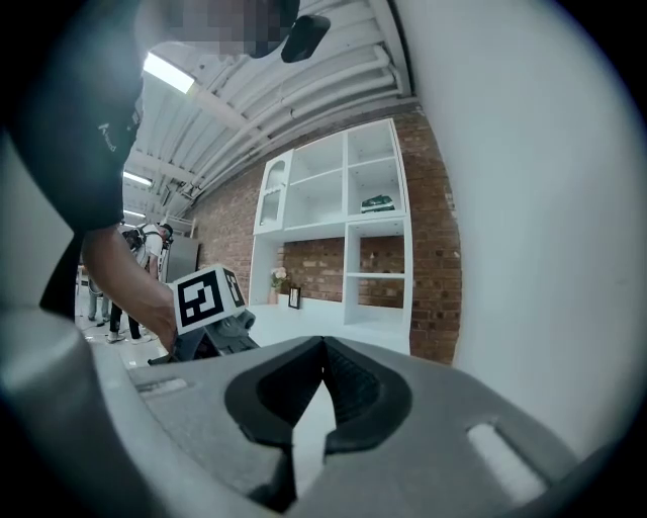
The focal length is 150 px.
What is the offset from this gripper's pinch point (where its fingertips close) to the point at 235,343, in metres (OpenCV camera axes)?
(-0.096, 0.049, 0.044)

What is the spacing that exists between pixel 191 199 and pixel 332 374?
4740 millimetres

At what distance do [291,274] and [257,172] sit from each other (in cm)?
163.3

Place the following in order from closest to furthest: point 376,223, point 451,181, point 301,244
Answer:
1. point 376,223
2. point 451,181
3. point 301,244

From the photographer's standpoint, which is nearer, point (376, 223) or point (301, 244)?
point (376, 223)

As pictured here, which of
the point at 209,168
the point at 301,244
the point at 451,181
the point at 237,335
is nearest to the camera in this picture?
the point at 237,335

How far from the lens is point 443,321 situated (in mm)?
736

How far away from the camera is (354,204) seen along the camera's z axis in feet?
2.809

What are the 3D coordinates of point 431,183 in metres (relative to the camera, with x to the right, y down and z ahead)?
(0.752, -0.508, 0.878)

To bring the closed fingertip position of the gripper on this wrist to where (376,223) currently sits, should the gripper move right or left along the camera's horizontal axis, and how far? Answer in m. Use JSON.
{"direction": "right", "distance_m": 0.262}

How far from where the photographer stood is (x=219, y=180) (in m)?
2.501

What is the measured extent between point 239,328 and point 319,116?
1981 mm

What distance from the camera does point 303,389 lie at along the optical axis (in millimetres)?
77

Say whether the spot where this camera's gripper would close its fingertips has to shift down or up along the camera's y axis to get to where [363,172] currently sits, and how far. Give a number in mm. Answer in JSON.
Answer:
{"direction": "up", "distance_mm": 556}

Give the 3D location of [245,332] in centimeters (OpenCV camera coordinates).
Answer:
(-10.4, 10.1, 17.9)

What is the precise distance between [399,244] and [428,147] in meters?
0.842

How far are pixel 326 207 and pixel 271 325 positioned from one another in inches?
35.19

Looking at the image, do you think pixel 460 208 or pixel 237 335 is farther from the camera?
pixel 460 208

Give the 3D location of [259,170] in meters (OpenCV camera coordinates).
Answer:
(-0.904, -1.220, 1.913)

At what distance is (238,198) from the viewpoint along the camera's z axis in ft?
6.716

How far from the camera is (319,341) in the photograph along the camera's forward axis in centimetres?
10.0

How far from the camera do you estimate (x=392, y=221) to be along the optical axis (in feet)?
2.141

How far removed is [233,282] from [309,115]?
6.447 feet

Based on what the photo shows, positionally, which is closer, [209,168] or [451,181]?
[451,181]

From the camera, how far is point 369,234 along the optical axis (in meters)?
0.878

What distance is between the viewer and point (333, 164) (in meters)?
1.186

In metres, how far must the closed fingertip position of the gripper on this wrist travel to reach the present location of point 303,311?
1.005
